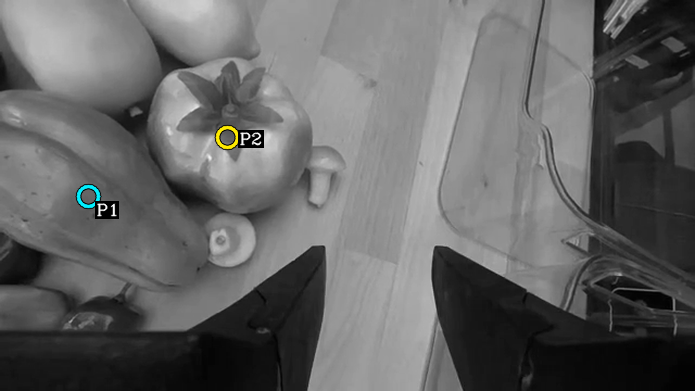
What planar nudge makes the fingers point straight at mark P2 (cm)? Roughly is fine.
7 cm left, then 3 cm up
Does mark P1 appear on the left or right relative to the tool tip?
left
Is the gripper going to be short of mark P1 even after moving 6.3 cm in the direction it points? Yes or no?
no
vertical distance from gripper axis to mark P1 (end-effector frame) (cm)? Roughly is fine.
1 cm up
